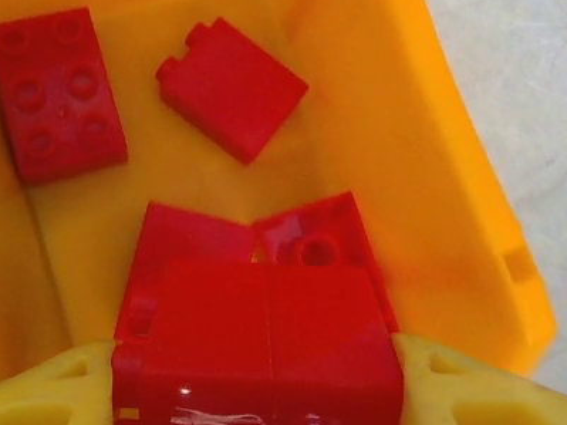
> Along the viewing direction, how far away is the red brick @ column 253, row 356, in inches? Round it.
about 3 inches
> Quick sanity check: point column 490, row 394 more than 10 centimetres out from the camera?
no
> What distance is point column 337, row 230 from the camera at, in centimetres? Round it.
about 17 centimetres
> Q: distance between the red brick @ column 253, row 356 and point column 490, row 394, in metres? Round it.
about 0.03 metres
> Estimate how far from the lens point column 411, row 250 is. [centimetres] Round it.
about 16 centimetres
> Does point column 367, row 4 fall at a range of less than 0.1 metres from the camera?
no
